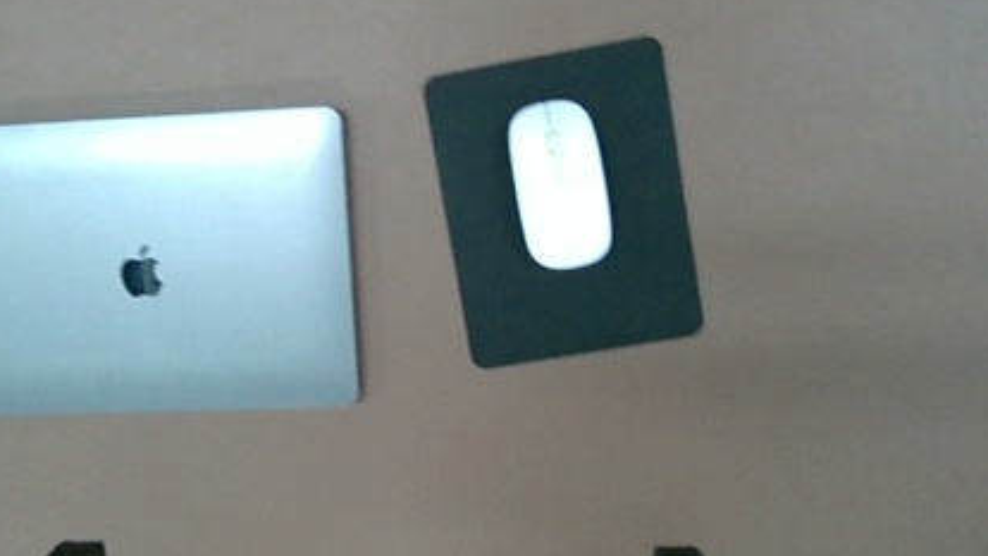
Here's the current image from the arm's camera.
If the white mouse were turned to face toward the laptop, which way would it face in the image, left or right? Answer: left
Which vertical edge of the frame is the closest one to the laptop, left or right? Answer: left
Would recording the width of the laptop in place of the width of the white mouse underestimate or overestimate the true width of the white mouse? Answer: overestimate
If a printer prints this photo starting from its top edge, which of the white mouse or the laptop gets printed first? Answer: the white mouse
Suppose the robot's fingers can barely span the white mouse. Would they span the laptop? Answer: no
